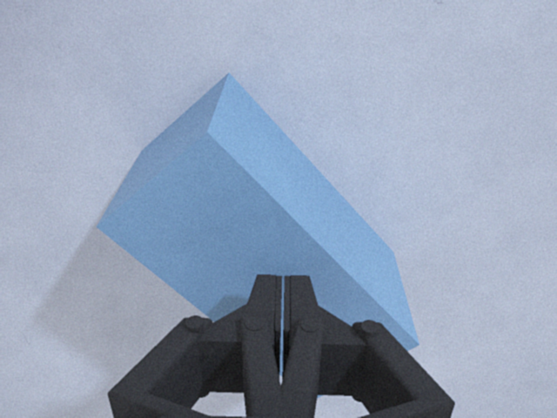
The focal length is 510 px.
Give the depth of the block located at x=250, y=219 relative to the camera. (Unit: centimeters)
15 cm
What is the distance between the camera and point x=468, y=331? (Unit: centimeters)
24 cm
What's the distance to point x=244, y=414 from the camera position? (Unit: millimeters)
281 mm
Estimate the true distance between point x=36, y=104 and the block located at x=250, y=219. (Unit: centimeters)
10 cm
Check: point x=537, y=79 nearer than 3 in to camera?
No
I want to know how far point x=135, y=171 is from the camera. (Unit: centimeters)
17 cm
